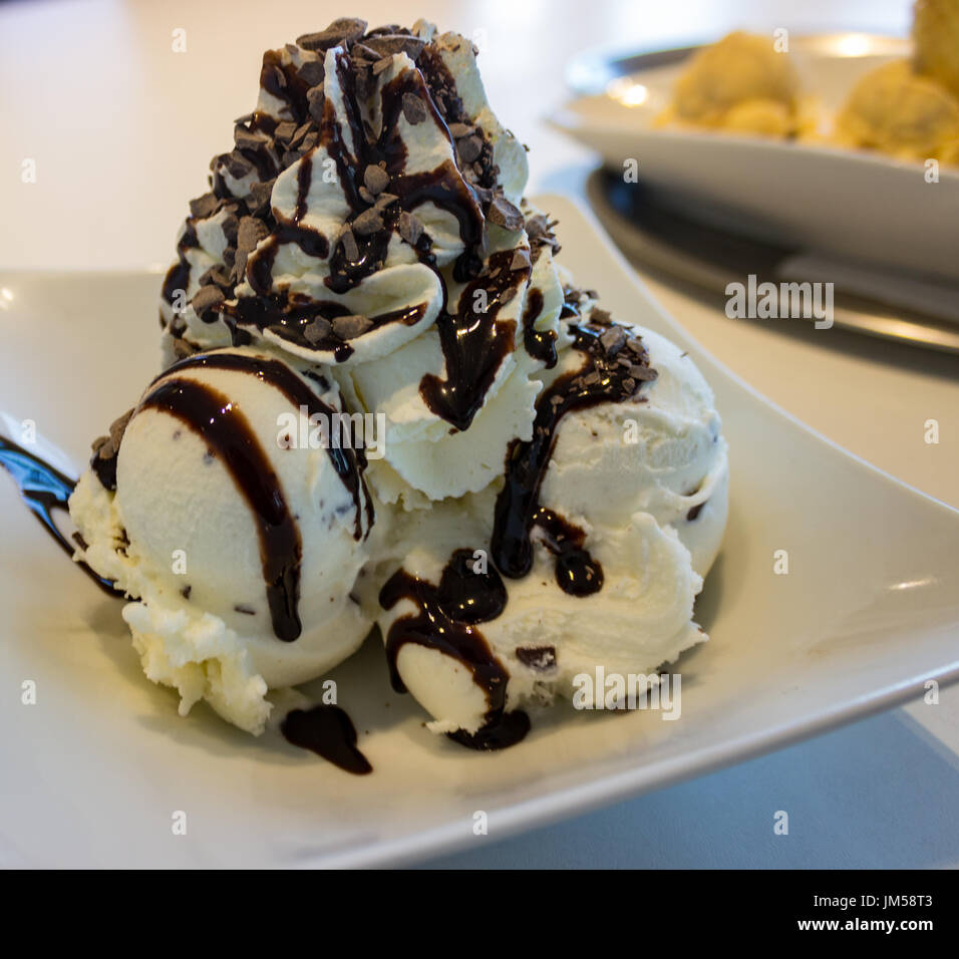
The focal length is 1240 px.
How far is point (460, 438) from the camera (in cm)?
20.9
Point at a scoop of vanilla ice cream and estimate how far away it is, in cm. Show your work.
Position in the image: (621, 528)
Edge pixels: (429, 711), (710, 390)
Span in pixels = √((710 - 429)² + (711 - 390)²) = 427 px
Physical span ≈ 7.2 cm
Depth = focal length × physical span / span in pixels = 1240 × 7.2 / 427 = 20.9 cm
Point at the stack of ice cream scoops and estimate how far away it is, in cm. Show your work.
Position in the image: (440, 406)
Edge pixels: (295, 46), (488, 745)
Span in pixels = √((488 - 295)² + (745 - 46)²) = 725 px
Physical span ≈ 12.0 cm
Depth = focal length × physical span / span in pixels = 1240 × 12.0 / 725 = 20.5 cm
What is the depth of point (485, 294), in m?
0.205
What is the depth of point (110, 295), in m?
0.271
